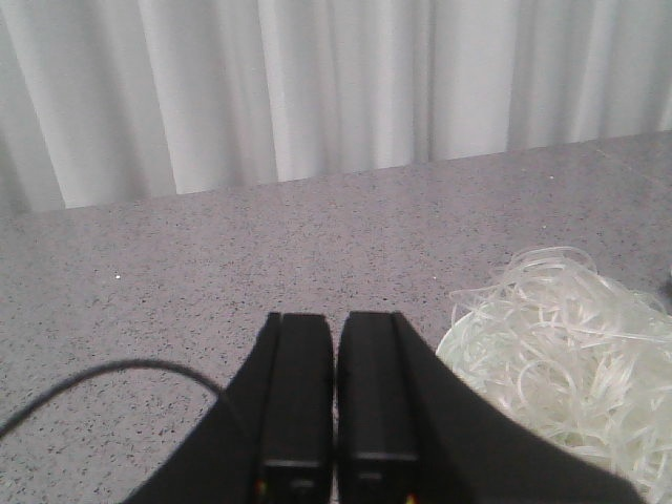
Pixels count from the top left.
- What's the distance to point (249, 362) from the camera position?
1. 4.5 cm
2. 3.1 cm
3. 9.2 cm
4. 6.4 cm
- 3
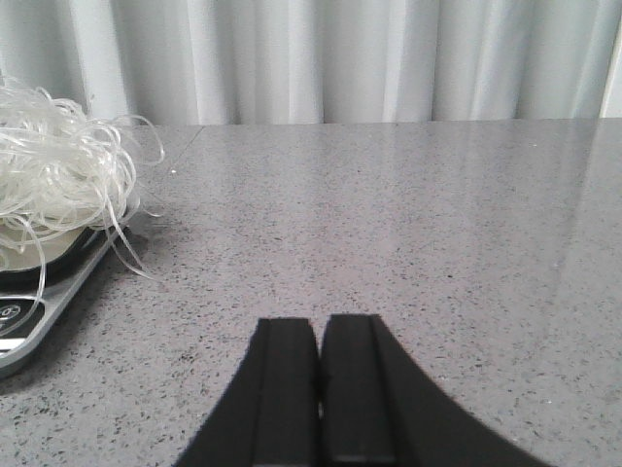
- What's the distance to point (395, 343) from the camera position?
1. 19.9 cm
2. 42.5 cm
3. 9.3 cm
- 3
